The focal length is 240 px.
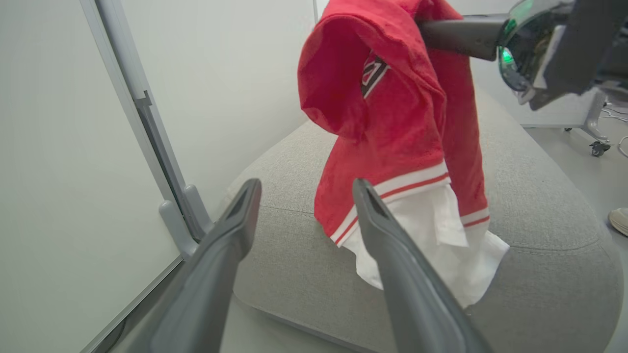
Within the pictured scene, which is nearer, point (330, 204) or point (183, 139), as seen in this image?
point (330, 204)

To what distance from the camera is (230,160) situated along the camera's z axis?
0.802 meters

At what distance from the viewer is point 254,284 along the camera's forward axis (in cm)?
40.2

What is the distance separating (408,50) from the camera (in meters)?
0.136

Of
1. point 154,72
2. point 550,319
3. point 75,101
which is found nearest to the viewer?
point 550,319

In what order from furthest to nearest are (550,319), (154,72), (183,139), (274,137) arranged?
(274,137), (183,139), (154,72), (550,319)

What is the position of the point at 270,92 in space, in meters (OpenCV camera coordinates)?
(-0.179, -0.315, 0.981)

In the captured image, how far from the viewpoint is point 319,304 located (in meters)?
0.353

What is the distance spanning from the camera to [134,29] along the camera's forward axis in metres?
0.491

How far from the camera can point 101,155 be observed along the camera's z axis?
0.456 m

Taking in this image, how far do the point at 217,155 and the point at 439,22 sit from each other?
0.701 meters

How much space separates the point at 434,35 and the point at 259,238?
0.322 metres

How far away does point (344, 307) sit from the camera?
0.331 meters

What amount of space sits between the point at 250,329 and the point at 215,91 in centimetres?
64.0

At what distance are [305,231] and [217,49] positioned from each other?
644 millimetres

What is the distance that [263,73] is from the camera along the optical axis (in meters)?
0.926

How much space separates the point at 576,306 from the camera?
21.3 centimetres

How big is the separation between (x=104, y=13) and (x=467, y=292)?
740 millimetres

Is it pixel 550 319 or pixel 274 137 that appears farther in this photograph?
pixel 274 137

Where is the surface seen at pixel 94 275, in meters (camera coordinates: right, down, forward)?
(-0.439, 0.214, 0.455)

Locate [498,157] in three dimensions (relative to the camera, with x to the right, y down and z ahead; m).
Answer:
(0.264, -0.017, 0.336)

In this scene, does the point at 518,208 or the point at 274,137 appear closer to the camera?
the point at 518,208

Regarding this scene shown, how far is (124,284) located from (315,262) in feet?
1.574
